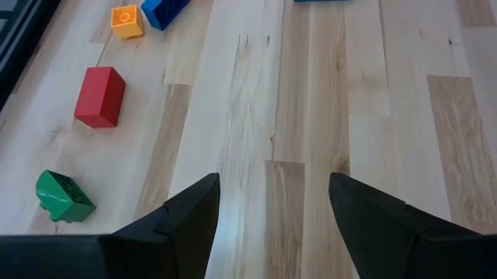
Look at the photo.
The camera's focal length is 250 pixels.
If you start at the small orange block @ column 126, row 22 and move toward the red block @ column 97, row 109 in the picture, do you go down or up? down
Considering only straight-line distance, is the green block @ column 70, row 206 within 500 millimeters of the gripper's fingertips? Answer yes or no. Yes
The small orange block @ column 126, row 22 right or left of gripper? left
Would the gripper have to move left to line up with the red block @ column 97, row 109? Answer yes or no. Yes
